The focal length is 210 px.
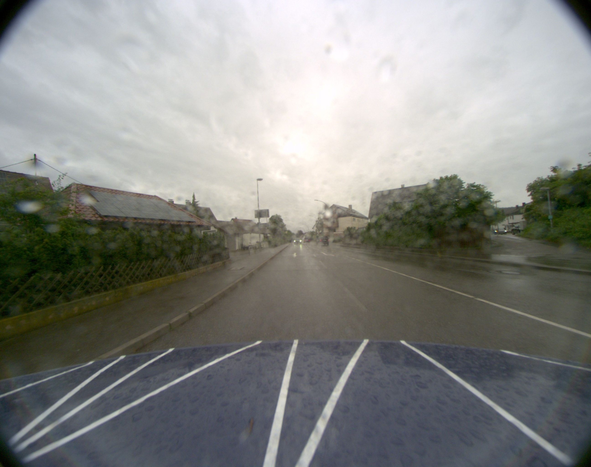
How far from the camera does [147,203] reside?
561 inches

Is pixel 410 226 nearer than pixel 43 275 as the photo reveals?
No

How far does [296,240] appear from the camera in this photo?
4903 centimetres

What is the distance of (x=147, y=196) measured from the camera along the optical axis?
15653 millimetres

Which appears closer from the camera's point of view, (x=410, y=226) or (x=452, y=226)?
(x=452, y=226)

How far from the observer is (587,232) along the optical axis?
11594mm

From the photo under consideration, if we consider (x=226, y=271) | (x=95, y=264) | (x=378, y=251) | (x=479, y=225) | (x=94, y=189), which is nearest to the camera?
(x=95, y=264)

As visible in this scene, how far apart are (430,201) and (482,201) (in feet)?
9.30

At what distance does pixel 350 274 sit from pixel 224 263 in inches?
258

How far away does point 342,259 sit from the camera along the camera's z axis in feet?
45.8

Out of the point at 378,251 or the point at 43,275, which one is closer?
the point at 43,275

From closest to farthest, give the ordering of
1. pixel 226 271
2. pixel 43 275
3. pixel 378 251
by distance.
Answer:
pixel 43 275 < pixel 226 271 < pixel 378 251

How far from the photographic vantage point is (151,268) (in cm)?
645

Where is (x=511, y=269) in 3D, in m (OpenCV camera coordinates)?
(8.91, 1.39, 8.61)

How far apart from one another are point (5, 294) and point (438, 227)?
19.6 metres

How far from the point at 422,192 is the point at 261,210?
49.7 ft

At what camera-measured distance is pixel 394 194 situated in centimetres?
3422

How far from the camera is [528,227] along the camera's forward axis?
2127 cm

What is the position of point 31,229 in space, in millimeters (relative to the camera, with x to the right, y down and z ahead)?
(-7528, -174, 5893)

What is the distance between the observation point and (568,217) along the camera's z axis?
1482cm

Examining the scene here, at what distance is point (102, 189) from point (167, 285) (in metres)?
11.8

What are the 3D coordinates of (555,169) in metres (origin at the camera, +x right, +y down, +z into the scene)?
(25.19, -6.46, 20.19)

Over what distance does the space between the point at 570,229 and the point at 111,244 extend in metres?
23.0
